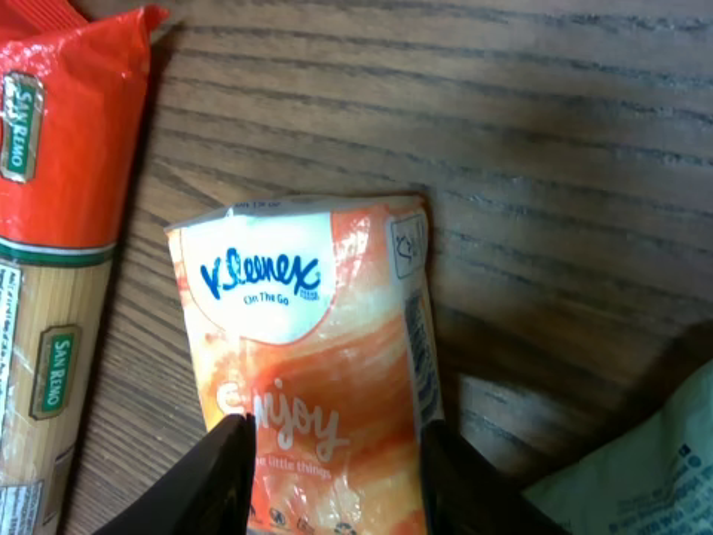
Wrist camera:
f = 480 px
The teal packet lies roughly 2.4 inches from the fingertips.
